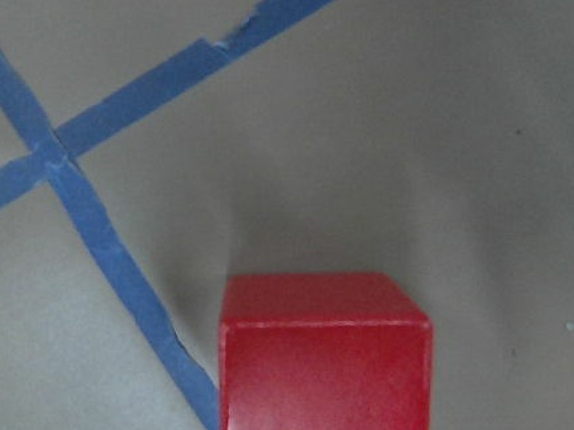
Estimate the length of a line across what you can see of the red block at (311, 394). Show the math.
Actual size ≈ 4.8 cm
Opposite edges: (221, 394), (428, 394)
Size in pixels = 428 - 221 = 207 px
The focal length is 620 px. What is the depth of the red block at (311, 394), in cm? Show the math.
Depth = focal length * actual size / size in pixels = 620 * 4.8 / 207 = 14.4 cm
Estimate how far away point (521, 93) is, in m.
0.180
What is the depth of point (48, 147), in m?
0.177
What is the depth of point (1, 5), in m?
0.169
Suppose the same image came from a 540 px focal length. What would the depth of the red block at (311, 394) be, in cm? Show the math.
Depth = focal length * actual size / size in pixels = 540 * 4.8 / 207 = 12.5 cm
